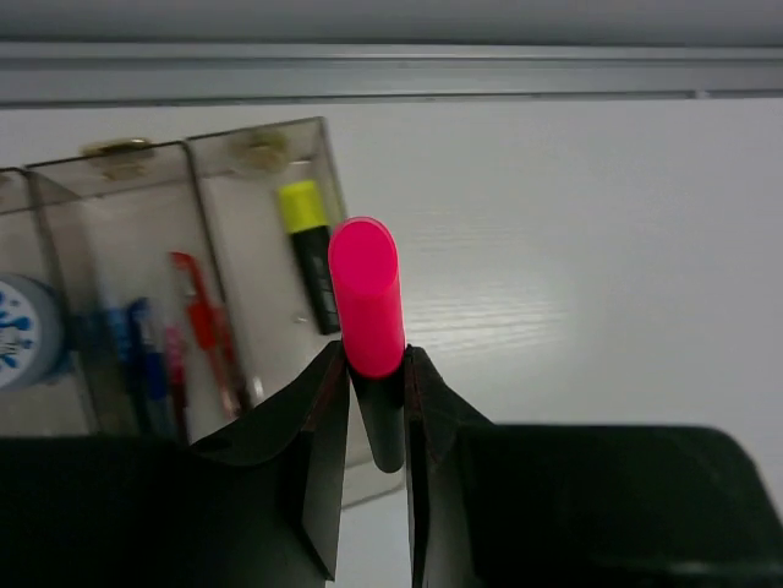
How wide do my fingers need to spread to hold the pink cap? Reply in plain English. 14 millimetres, roughly.
